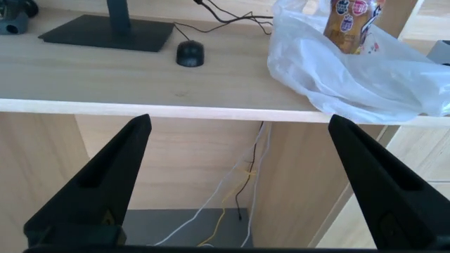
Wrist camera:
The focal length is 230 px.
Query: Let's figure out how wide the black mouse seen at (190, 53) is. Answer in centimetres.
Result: 4.9 cm.
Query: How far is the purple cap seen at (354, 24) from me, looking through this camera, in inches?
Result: 12.1 in.
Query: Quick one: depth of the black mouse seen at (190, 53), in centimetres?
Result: 41.1 cm.
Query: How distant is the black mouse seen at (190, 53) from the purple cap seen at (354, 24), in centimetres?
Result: 25.5 cm.
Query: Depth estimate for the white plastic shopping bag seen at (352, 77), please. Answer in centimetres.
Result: 27.3 cm.
